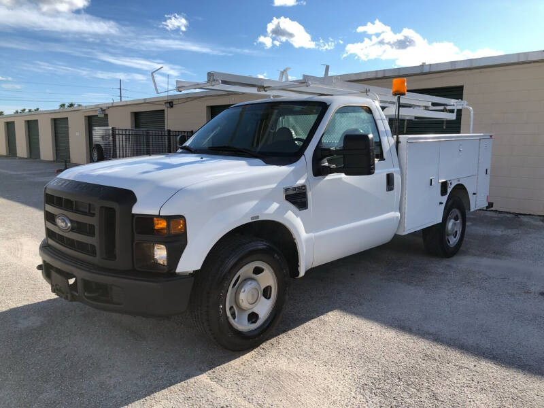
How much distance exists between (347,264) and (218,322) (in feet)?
9.76

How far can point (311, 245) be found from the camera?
3.84 m

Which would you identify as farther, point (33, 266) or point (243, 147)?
point (33, 266)

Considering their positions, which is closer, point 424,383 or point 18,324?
point 424,383

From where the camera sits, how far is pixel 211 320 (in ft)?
10.3

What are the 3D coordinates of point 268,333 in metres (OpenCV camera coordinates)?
(-0.03, 1.07, 3.59)

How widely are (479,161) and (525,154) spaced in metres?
4.07

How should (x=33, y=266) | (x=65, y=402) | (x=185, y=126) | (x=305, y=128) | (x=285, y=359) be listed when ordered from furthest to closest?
1. (x=185, y=126)
2. (x=33, y=266)
3. (x=305, y=128)
4. (x=285, y=359)
5. (x=65, y=402)

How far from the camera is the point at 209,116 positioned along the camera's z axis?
17922 mm

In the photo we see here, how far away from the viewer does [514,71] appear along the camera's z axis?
9578mm

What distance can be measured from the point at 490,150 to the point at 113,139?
12.8 m

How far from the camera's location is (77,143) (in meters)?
26.7

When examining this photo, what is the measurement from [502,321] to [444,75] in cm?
815

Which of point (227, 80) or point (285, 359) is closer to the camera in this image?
point (285, 359)

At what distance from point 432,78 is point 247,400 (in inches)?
398

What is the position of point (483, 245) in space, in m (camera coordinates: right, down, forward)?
(3.41, 0.66, 6.98)

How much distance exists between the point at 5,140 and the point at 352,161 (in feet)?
143

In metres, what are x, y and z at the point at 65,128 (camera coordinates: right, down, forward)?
(-13.72, -5.00, 28.80)

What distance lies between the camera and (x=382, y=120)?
4.75 metres

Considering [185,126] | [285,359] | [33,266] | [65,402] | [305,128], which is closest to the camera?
[65,402]

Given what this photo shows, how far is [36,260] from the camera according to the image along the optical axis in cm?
581

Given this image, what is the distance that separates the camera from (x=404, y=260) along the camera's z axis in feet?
19.6

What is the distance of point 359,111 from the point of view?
4512 mm
